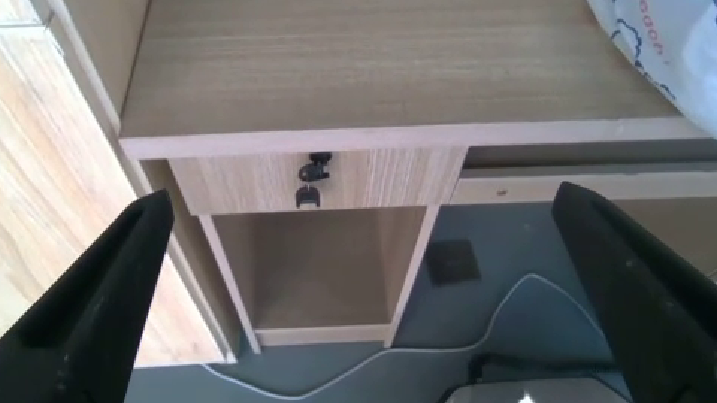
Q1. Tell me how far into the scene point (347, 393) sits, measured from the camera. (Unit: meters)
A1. 1.00

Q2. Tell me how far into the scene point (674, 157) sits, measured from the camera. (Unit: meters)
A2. 0.58

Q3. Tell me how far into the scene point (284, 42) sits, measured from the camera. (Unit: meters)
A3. 0.50

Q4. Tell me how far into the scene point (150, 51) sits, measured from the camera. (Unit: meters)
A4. 0.49

